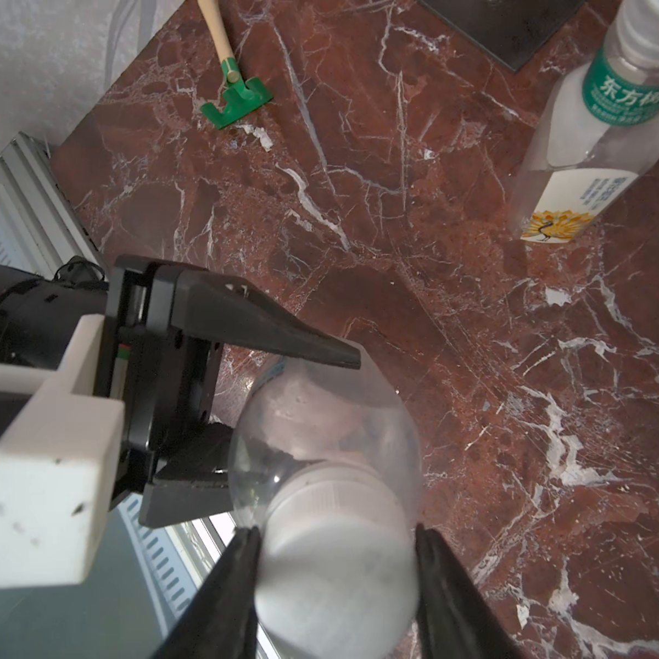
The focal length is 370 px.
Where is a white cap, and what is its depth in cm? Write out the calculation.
Position in the image: (336, 591)
Edges: (261, 553), (416, 572)
Size in pixels = sqrt((416 - 261)**2 + (572 - 553)**2) = 156 px
Actual size ~ 3.5 cm
Depth = focal length * actual size / size in pixels = 370 * 3.5 / 156 = 8.3 cm
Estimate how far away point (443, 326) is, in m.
0.345
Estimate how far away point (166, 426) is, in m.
0.163
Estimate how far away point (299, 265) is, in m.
0.390
